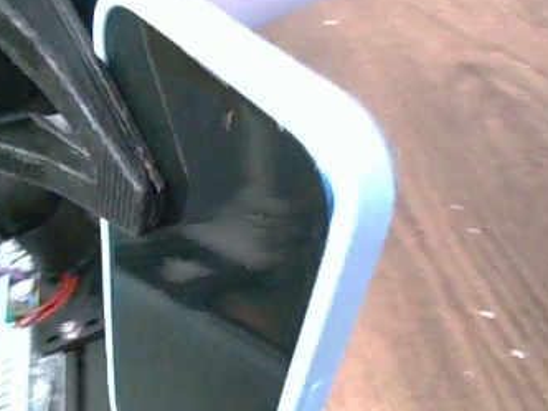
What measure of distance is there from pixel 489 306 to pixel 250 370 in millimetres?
305

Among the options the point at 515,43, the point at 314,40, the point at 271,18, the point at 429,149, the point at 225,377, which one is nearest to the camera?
the point at 225,377

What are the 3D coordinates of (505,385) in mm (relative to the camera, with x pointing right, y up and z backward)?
(133, -103, -358)

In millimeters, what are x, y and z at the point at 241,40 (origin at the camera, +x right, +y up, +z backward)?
(-5, 27, -109)

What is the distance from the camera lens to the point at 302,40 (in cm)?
67.8

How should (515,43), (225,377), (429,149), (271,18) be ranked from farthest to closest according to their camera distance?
1. (271,18)
2. (515,43)
3. (429,149)
4. (225,377)

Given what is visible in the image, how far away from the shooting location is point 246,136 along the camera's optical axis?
105mm

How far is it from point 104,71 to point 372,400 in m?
0.299

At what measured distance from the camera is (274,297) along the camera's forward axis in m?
0.112

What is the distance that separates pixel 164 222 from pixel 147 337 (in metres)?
0.042

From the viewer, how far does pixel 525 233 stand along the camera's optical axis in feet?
1.393

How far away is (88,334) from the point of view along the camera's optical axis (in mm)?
485

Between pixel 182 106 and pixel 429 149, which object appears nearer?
pixel 182 106

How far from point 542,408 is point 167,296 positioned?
274 mm

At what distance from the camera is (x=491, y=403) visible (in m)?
0.353

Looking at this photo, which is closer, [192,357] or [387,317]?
[192,357]

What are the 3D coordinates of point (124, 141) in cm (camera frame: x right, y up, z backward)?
(-3.0, 1.3, -13.0)

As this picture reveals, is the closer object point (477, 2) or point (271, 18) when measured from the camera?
point (477, 2)

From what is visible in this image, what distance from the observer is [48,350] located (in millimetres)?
490

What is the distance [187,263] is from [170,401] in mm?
51

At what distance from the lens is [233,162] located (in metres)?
0.110

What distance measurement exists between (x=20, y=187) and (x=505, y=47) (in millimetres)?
408

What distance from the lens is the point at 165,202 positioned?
0.134 meters
